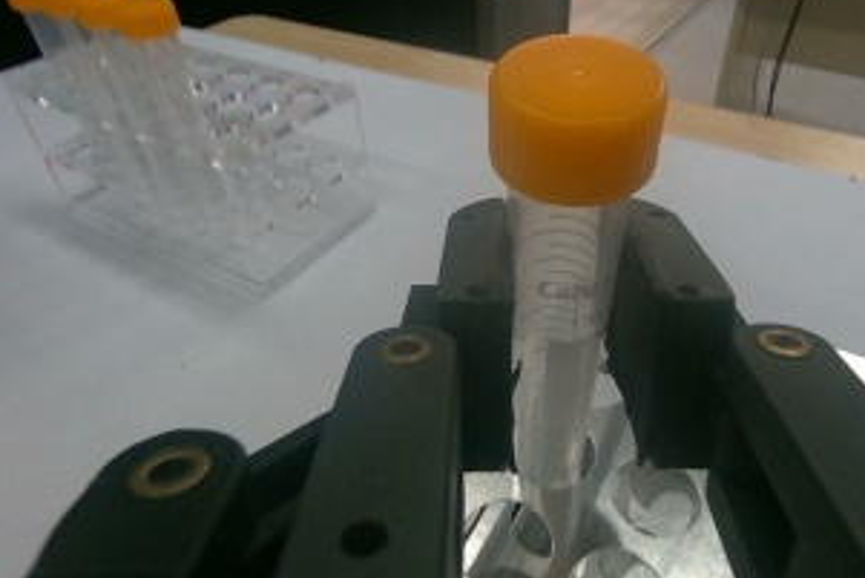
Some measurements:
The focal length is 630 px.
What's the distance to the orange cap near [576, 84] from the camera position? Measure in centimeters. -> Approximately 6.4 centimeters.
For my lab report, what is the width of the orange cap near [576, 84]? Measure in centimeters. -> Approximately 1.8 centimeters.
